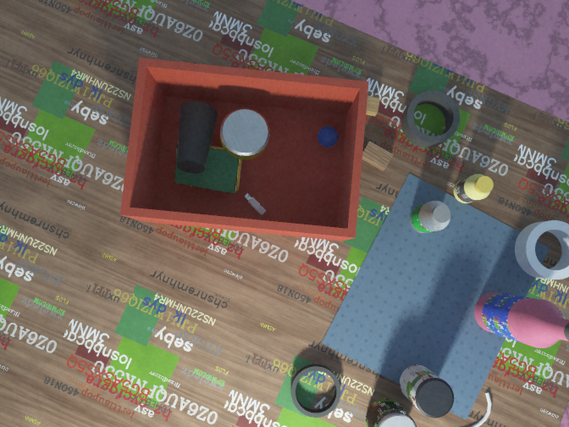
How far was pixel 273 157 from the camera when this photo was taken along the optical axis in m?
1.069

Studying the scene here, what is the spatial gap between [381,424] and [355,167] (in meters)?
0.436

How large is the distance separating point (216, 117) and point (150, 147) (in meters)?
0.130

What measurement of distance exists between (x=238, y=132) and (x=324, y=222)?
0.251 metres

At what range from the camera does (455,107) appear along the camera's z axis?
1.039 m

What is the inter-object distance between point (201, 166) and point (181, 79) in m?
0.155

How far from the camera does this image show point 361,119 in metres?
0.909

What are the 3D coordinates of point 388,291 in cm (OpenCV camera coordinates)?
(19.8, 15.0, 105.4)

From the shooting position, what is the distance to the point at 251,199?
1051mm

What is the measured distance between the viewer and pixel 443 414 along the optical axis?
919 millimetres

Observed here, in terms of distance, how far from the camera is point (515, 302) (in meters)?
0.908

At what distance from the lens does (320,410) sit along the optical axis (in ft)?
3.361

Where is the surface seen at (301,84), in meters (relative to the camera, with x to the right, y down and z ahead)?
(0.029, -0.215, 0.920)

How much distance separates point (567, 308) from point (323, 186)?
1.731ft

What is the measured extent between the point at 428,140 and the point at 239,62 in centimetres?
39.6

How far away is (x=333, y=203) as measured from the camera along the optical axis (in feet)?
3.492

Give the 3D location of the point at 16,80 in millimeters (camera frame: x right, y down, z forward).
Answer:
(-518, -258, 1074)

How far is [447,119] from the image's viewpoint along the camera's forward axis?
107.2 centimetres
